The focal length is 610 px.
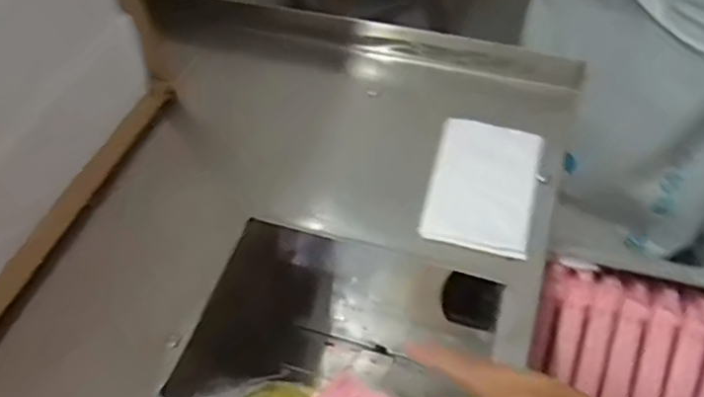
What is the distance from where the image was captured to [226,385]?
1.324ft

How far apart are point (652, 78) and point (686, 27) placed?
0.086m

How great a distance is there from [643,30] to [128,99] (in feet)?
2.056

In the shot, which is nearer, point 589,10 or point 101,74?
point 101,74

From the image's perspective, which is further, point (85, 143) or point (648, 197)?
point (648, 197)

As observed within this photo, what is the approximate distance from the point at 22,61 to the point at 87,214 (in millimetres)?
114

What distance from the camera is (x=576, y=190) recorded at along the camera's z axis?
0.942m

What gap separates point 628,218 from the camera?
92.6cm

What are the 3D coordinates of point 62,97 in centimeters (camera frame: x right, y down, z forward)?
(-20.4, -7.1, 43.2)

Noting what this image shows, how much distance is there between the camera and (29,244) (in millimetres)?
393

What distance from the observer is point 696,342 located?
391mm

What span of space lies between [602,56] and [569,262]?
1.724 feet

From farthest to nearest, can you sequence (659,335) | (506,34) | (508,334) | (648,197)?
1. (506,34)
2. (648,197)
3. (659,335)
4. (508,334)

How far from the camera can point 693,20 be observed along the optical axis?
700 mm

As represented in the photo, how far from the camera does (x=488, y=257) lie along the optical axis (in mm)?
381

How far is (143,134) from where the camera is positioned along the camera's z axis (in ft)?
1.510

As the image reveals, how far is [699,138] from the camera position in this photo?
31.21 inches

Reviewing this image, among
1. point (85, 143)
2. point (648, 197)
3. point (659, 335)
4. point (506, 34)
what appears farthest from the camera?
point (506, 34)

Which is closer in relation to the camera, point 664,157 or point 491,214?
point 491,214

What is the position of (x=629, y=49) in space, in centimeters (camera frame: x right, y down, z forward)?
(36.2, -19.4, 79.4)

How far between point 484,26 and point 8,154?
1314 mm

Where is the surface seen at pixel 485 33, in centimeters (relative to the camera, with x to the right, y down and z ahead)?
(33.5, -41.5, 153.1)

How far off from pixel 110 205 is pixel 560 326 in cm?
32.0
